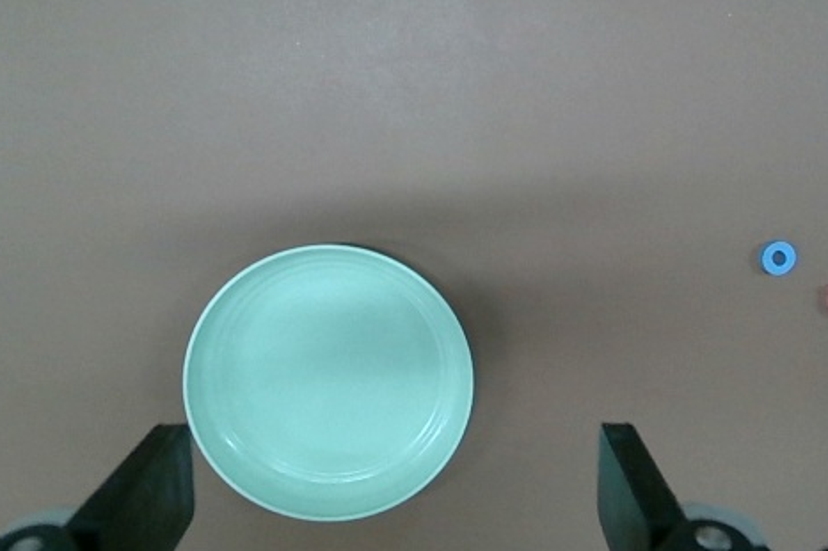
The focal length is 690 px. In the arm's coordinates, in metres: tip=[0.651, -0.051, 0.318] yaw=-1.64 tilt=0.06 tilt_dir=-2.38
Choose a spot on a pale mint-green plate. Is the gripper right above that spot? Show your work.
Pale mint-green plate: pixel (331, 379)
Where the gripper would land: (407, 209)
Offset right in the image ≈ -0.058 m
Offset up in the image ≈ -0.120 m
Image right, in the arm's axes = (cos(yaw), sin(yaw)) = (cos(-1.64), sin(-1.64)) = (-0.069, -0.998)
Image up, in the arm's axes = (-sin(yaw), cos(yaw)) = (0.998, -0.069)
Move = offset right × image right + offset up × image up = -0.058 × (-0.069, -0.998) + (-0.120) × (0.998, -0.069) = (-0.116, 0.066) m
New position = tip + move = (0.651, -0.051) + (-0.116, 0.066) = (0.535, 0.015) m
Length of the move = √((-0.116)² + 0.066²) = 0.133 m
Lined up (within 0.02 m)? 0.133 ≥ 0.02, so no
